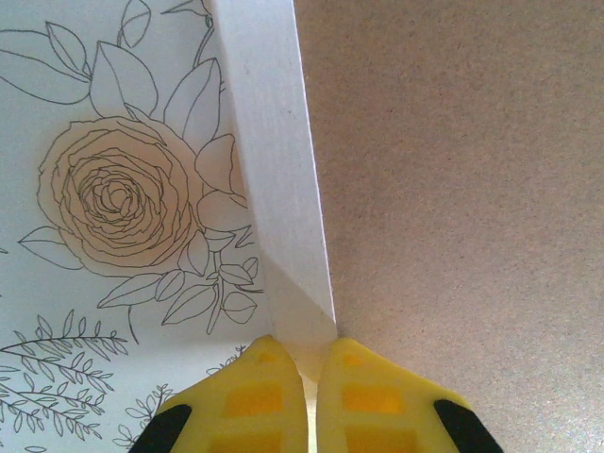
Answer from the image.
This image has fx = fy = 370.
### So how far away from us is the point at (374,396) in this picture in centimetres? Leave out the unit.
7.1

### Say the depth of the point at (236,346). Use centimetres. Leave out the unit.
10.5

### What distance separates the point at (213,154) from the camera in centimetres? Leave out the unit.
9.0

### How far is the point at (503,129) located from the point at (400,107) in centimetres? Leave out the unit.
2.8

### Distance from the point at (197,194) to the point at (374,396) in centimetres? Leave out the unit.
6.1

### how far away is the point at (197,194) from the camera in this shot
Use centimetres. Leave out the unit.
9.2

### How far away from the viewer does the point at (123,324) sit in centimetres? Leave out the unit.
10.0

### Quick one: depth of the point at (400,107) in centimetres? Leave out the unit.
9.1

